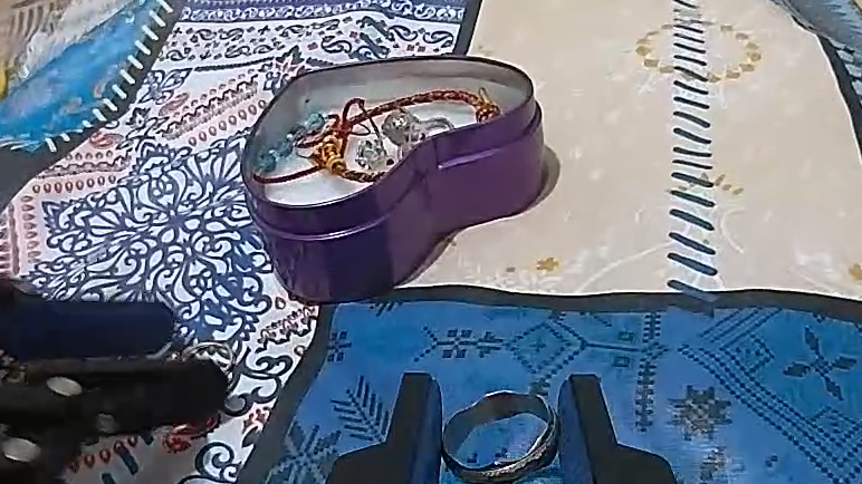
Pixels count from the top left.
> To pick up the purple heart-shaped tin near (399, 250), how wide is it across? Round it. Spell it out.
nine centimetres
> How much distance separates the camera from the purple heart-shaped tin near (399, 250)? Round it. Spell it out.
twenty centimetres
